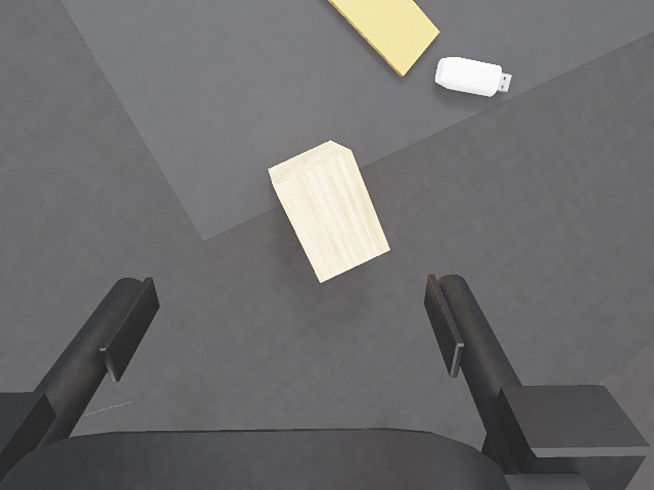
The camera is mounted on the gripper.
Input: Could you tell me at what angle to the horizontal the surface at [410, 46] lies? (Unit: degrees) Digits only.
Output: 0
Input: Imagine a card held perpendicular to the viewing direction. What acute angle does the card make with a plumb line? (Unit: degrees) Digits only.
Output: 68
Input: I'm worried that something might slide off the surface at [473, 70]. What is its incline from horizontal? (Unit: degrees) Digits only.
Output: 3
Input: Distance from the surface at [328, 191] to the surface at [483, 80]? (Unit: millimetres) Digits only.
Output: 92
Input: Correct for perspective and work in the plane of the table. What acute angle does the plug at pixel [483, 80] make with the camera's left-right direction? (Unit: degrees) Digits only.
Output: 9
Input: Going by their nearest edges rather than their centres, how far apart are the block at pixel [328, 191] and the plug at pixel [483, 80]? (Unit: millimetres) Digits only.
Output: 54
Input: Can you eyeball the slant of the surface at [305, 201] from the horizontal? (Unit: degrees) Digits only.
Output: 0
